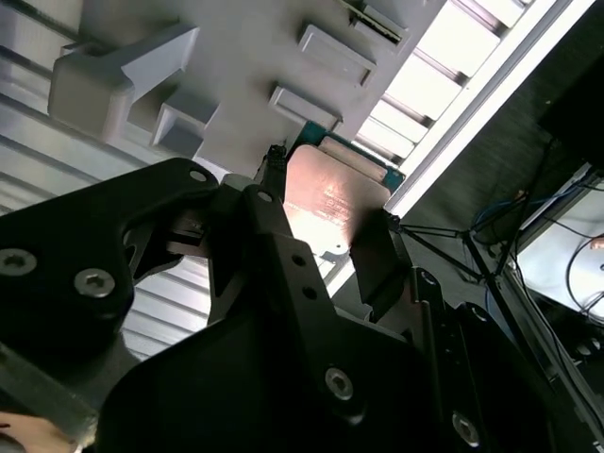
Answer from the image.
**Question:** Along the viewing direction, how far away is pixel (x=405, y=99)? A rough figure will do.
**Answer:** In camera coordinates, pixel (x=405, y=99) has a depth of 30 cm.

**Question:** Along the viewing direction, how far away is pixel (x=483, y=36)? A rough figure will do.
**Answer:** In camera coordinates, pixel (x=483, y=36) has a depth of 27 cm.

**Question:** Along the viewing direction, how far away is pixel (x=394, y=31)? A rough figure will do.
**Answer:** In camera coordinates, pixel (x=394, y=31) has a depth of 24 cm.

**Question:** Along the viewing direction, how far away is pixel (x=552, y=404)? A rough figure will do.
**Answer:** In camera coordinates, pixel (x=552, y=404) has a depth of 8 cm.

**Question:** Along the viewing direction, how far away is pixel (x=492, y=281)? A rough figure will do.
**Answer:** In camera coordinates, pixel (x=492, y=281) has a depth of 105 cm.

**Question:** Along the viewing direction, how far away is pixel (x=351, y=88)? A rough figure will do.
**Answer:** In camera coordinates, pixel (x=351, y=88) has a depth of 28 cm.

